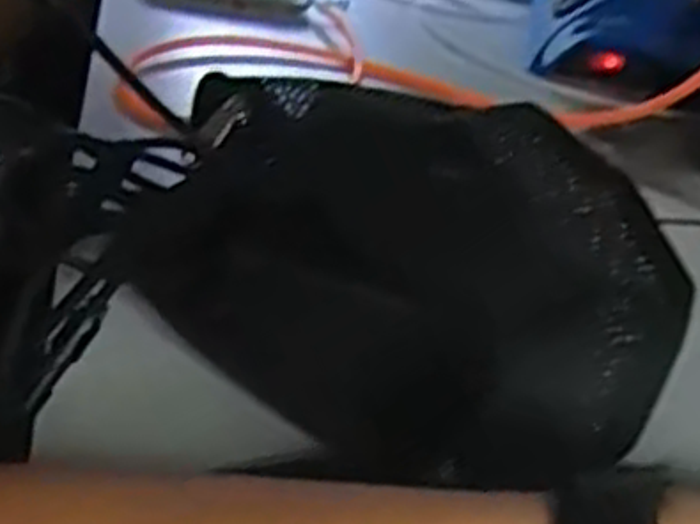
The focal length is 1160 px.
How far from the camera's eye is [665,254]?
1.399 feet

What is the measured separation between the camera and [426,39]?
2.483 ft

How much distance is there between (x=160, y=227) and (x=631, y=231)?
0.174 m

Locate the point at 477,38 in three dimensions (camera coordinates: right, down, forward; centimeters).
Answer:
(8.3, -14.7, 78.7)

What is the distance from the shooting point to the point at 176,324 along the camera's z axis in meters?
0.422

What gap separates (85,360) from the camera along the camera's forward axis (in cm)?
39.5

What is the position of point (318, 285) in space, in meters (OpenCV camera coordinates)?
(-0.012, 0.009, 0.429)

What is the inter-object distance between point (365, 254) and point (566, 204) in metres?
0.076

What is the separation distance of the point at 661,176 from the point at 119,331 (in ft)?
1.121

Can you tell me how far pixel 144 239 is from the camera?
442mm

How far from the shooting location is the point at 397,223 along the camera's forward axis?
1.429ft

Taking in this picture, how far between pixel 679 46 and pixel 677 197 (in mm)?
135

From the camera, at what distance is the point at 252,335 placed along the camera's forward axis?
0.426 metres

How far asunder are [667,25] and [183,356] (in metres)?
0.418

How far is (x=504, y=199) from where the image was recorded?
441 millimetres

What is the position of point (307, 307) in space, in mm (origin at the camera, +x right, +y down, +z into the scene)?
(-16, 17, 428)

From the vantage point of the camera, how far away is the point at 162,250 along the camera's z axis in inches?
17.38

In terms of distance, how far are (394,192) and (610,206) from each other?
0.079m
